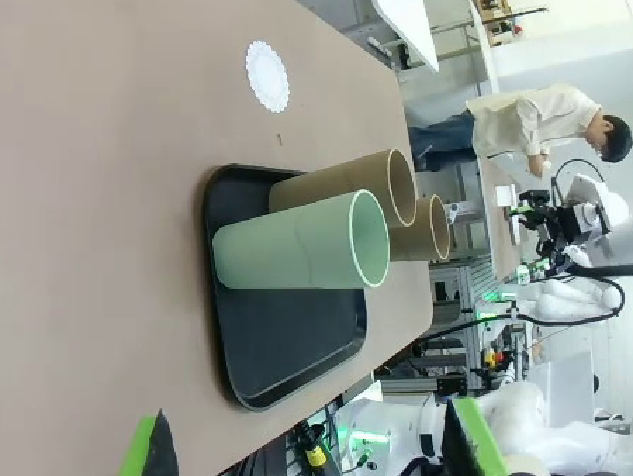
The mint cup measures 7.3 centimeters across.
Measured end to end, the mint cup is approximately 17.2 centimeters.
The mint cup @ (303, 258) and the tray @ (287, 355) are 20.1 centimeters apart.
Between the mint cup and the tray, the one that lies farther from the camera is the tray.
